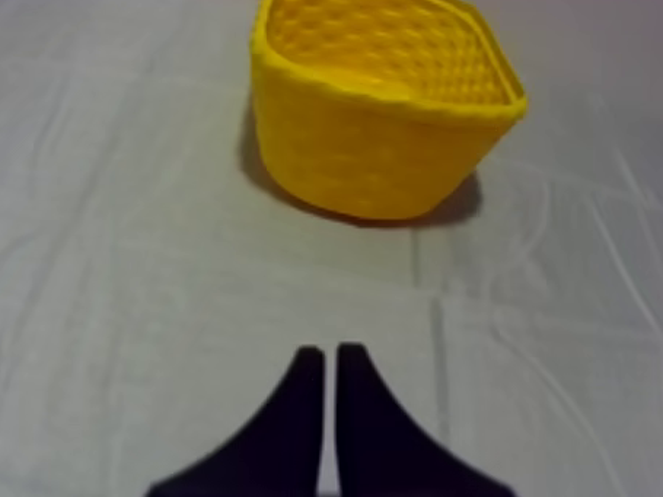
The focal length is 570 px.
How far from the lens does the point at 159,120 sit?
1.320 feet

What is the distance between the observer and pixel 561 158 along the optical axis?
49.9cm

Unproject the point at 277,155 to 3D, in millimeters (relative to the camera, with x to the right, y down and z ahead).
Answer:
(-34, -58, 351)

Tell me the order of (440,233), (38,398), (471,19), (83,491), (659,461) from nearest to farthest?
(83,491), (38,398), (659,461), (440,233), (471,19)

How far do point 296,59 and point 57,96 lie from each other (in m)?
0.21

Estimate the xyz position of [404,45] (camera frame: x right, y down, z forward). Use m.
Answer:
(0.063, -0.178, 0.473)

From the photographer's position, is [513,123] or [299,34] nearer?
[513,123]

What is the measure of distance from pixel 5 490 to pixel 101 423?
5.9 cm

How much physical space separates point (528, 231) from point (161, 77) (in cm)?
31.9

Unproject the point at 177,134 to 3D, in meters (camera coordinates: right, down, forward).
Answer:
(-0.112, -0.083, 0.396)

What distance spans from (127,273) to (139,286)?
0.44 inches

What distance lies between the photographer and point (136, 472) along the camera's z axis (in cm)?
23.4

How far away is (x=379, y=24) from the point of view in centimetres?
46.6

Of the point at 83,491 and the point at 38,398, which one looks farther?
the point at 38,398

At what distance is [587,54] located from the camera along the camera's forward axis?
60.0 cm

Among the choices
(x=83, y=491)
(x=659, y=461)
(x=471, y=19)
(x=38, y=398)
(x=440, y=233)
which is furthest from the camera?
(x=471, y=19)

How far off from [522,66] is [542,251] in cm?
31.2

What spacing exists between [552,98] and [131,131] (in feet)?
1.46

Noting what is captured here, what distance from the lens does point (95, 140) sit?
374 mm

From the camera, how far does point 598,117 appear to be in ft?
1.92

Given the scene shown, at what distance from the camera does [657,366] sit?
350 mm

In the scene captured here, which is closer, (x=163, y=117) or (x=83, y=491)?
(x=83, y=491)

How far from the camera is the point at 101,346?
273 mm
